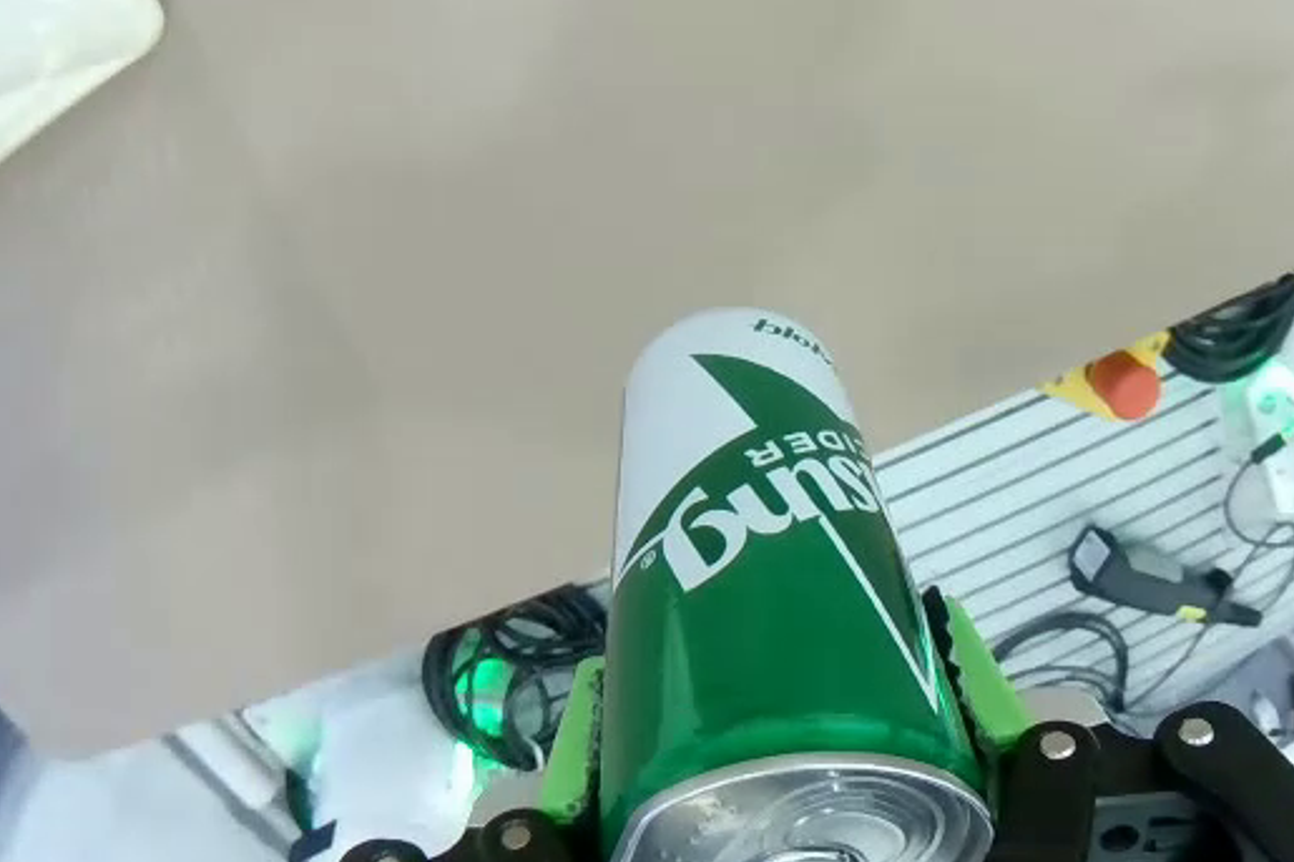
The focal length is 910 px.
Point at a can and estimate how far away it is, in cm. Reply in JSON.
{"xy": [777, 642], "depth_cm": 10.9}
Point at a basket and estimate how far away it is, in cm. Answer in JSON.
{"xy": [11, 11], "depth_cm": 29.4}
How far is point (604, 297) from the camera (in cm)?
41.1
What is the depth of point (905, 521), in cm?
67.4
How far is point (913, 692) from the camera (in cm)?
10.5
